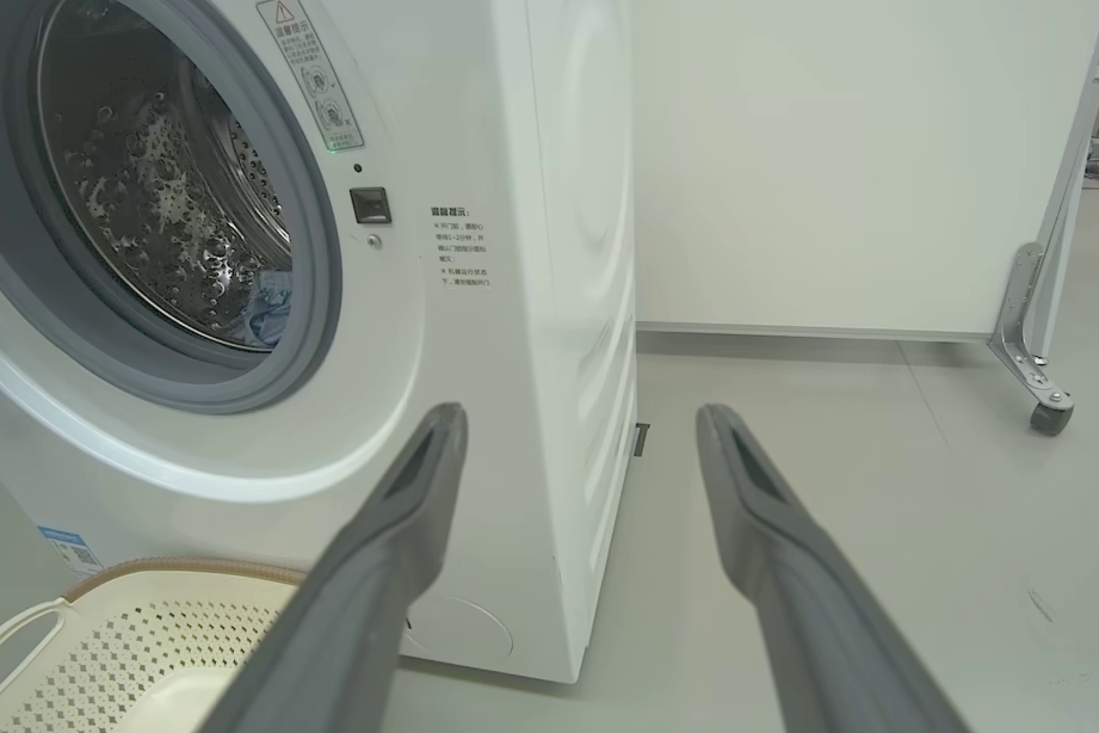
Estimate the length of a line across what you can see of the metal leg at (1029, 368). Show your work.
Real size ≈ 22.8 cm
Edges: (1011, 269), (1042, 432)
Apparent size = √((1042 - 1011)² + (432 - 269)²) = 166 px
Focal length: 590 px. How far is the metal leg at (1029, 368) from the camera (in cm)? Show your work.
Depth = focal length × real size / apparent size = 590 × 22.8 / 166 = 81.0 cm
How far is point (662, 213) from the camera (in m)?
0.88
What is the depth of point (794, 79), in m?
0.74
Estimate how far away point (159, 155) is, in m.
0.63
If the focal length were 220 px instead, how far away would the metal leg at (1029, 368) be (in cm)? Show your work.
Depth = focal length × real size / apparent size = 220 × 22.8 / 166 = 30.2 cm
